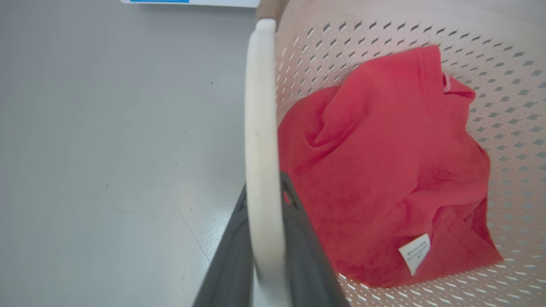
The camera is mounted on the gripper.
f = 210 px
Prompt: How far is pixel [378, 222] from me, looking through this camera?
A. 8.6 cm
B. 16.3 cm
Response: B. 16.3 cm

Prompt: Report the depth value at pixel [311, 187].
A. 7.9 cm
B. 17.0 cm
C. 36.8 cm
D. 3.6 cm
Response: B. 17.0 cm

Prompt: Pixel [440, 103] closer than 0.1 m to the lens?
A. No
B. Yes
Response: A. No

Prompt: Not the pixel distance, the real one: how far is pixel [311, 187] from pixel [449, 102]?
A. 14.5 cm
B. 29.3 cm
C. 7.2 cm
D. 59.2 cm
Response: A. 14.5 cm

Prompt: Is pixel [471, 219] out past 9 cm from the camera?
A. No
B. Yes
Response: B. Yes

